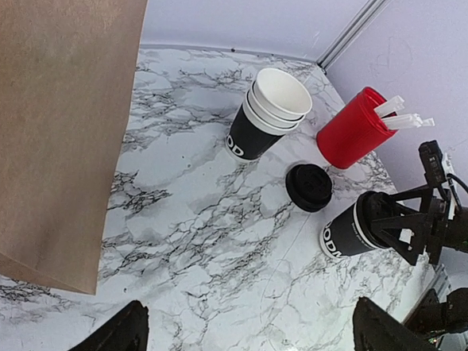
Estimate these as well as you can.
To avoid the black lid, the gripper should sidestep left.
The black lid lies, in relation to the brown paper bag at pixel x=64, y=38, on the right side of it in the image.
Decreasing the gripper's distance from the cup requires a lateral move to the right.
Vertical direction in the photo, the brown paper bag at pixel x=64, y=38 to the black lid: down.
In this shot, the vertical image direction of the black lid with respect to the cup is down.
